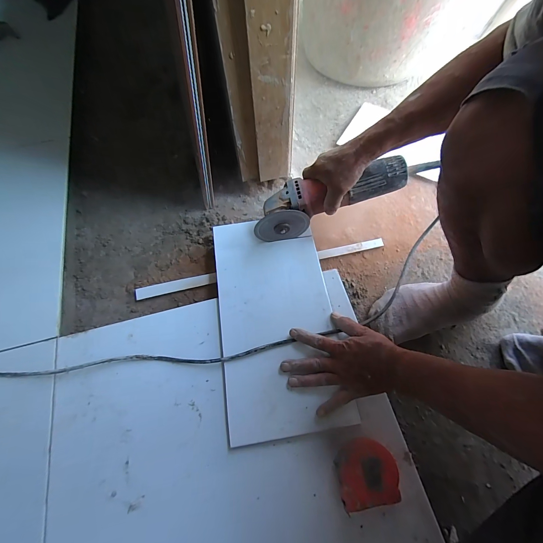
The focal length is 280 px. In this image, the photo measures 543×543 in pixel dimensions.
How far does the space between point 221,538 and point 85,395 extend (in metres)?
0.283

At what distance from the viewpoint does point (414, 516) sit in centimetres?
36.5

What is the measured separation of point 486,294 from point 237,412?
0.410 m

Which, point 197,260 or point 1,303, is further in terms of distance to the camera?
point 1,303

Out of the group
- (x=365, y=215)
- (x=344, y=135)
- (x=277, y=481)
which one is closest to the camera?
(x=277, y=481)

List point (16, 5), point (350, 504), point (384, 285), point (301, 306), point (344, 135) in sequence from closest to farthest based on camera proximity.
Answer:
point (350, 504), point (301, 306), point (384, 285), point (344, 135), point (16, 5)

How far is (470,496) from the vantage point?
1.334ft

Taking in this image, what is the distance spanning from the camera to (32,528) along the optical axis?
1.247 ft

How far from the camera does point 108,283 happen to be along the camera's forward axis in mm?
566

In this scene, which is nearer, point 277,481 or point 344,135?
point 277,481

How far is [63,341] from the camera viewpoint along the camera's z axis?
477mm

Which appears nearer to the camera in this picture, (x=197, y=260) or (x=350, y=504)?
(x=350, y=504)

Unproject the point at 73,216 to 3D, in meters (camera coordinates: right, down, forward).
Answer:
(-0.452, -0.125, 0.643)

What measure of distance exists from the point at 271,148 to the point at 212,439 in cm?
49.2

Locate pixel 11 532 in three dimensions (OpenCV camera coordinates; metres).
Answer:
(-0.347, 0.348, 0.377)

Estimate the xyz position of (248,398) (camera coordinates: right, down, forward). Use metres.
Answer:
(-0.034, 0.189, 0.419)

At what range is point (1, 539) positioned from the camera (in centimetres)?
37.3

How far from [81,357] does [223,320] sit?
9.47 inches

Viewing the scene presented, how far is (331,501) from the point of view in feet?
1.236

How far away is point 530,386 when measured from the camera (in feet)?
0.827

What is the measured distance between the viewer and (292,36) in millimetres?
373

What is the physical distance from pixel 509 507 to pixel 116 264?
0.672m

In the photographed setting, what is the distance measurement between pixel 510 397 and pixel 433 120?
0.334 metres
